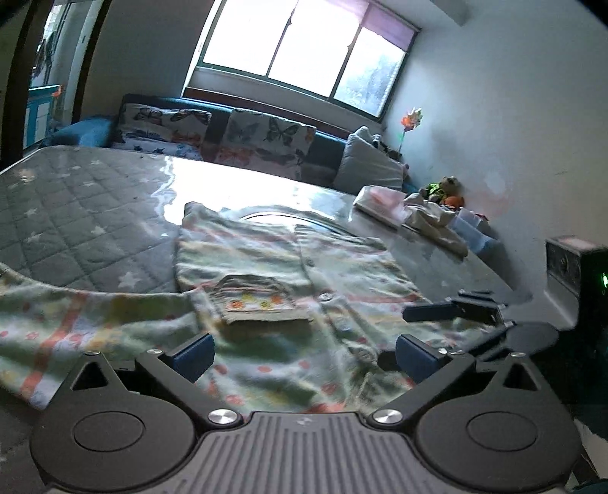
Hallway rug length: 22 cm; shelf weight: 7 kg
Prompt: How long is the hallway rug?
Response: The hallway rug is 22 cm long.

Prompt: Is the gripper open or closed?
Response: It is open.

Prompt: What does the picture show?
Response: A robot gripper faces a small patterned shirt laid out on a table in a room with a sofa and a window.

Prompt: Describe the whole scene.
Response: A small patterned shirt with a chest pocket is spread out on a table with a gray quilted, star-patterned cover. Behind it is a dark blue sofa with patterned cushions under a bright window. Black gripper parts fill the foreground, and another dark robotic device is on the right.

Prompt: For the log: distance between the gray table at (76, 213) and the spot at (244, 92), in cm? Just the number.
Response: 241.9

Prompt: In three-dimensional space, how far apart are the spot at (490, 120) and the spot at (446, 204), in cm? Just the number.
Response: 80.5

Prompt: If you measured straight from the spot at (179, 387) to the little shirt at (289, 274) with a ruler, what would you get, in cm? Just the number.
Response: 26.0

